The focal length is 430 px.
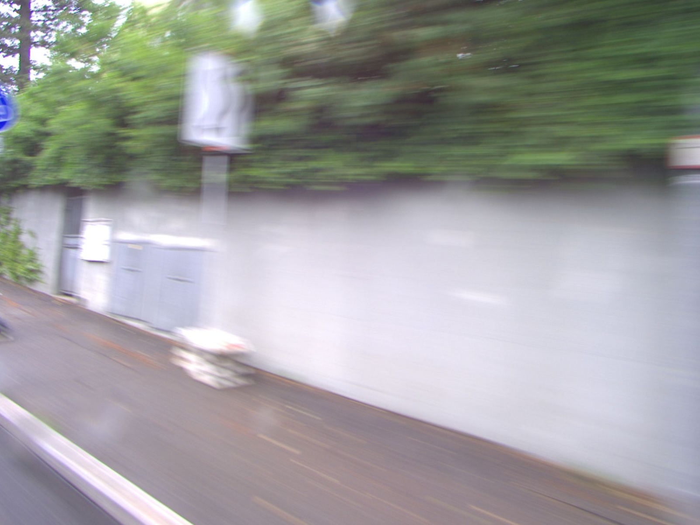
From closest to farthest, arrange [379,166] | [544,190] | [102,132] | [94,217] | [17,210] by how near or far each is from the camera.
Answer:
[544,190] < [379,166] < [102,132] < [94,217] < [17,210]

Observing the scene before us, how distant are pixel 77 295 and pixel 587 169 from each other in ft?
28.1

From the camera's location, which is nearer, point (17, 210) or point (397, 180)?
point (397, 180)

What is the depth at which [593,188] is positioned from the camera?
3335 mm

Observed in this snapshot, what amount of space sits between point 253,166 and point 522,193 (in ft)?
9.88

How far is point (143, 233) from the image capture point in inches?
272

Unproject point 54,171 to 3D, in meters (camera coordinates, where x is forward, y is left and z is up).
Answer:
(8.31, 5.64, 1.67)

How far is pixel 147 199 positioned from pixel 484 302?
5.60m

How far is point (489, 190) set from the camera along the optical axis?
378 cm

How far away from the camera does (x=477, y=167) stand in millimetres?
3773

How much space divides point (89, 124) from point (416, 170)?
18.0 ft

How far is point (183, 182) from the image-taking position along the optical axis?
5.92 metres

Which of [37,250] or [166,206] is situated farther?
[37,250]

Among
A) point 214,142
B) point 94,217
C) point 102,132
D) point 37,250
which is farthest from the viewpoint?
point 37,250

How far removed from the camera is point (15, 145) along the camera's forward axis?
9458 millimetres

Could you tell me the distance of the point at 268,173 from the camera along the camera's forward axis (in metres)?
4.79

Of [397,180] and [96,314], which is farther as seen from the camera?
[96,314]

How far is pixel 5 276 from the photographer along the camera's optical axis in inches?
425

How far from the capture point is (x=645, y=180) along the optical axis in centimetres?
321

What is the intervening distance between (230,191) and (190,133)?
1.12m

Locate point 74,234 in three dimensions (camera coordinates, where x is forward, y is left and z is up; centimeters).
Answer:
(891, 566, 54)

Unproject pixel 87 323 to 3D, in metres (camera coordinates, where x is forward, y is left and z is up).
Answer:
(6.68, 4.06, -0.91)

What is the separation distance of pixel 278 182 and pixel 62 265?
262 inches
